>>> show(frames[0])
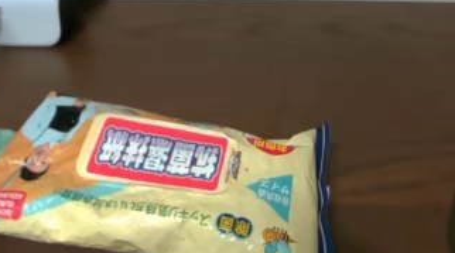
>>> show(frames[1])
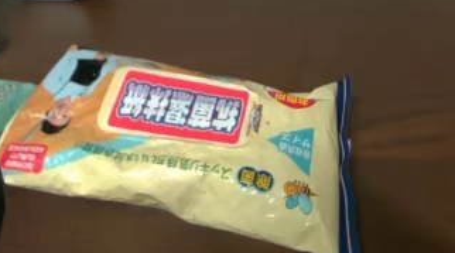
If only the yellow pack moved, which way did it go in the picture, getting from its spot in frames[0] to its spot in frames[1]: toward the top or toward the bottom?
toward the top
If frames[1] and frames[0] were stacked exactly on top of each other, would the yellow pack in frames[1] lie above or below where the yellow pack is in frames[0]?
above
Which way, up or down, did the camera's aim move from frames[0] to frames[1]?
down
